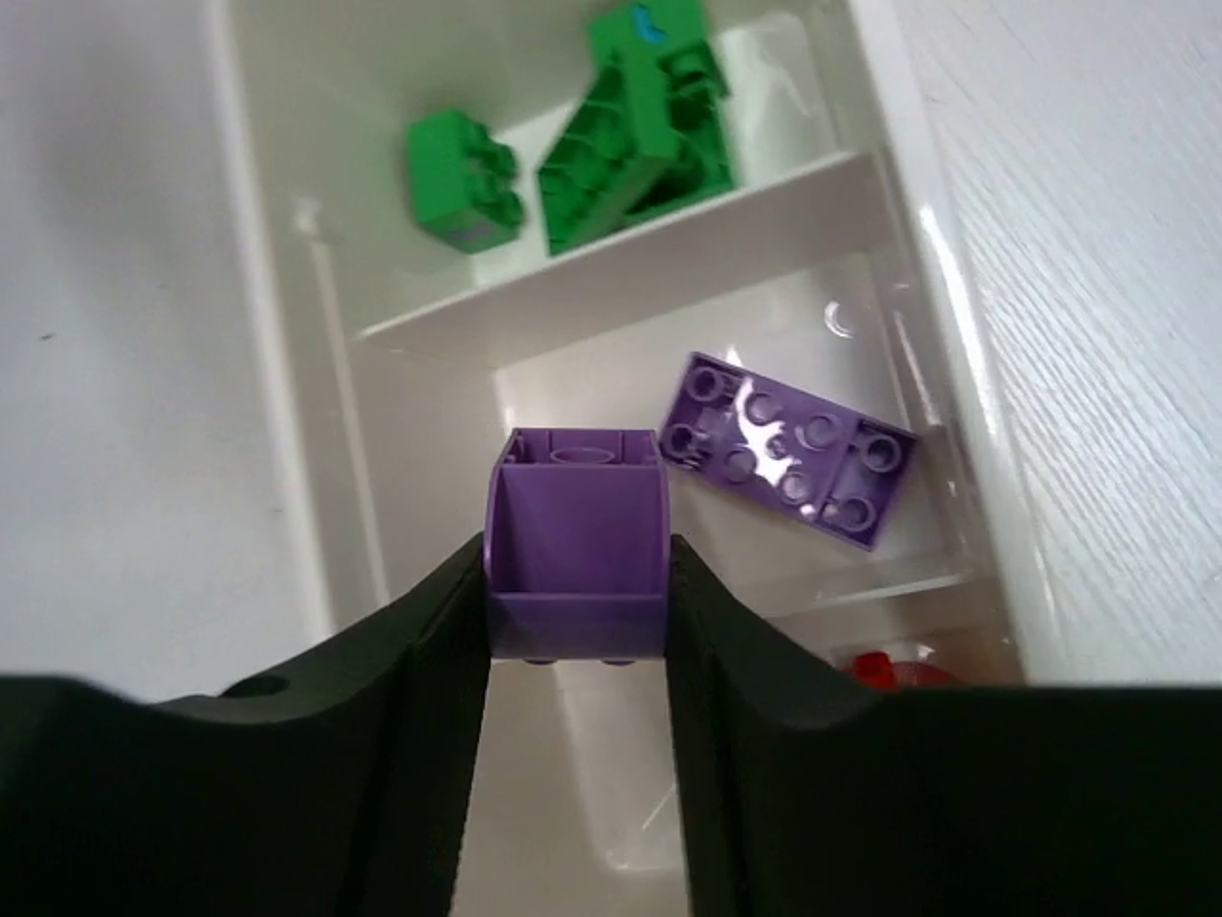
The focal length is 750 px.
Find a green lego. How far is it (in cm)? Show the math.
Position in the image: (461, 172)
Edges: (452, 109), (474, 252)
Span in pixels = √((474 − 452)² + (252 − 109)²) = 145 px
True span ≈ 4.4 cm
Distance from the camera = focal length × true span ÷ span in pixels = 750 × 4.4 ÷ 145 = 22.8 cm
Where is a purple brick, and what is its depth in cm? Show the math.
Position in the image: (812, 459)
Edges: (673, 405), (896, 494)
Span in pixels = √((896 − 673)² + (494 − 405)²) = 240 px
True span ≈ 6.2 cm
Distance from the camera = focal length × true span ÷ span in pixels = 750 × 6.2 ÷ 240 = 19.4 cm
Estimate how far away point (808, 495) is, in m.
0.191
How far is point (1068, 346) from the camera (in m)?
0.193
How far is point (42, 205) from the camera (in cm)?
34.2
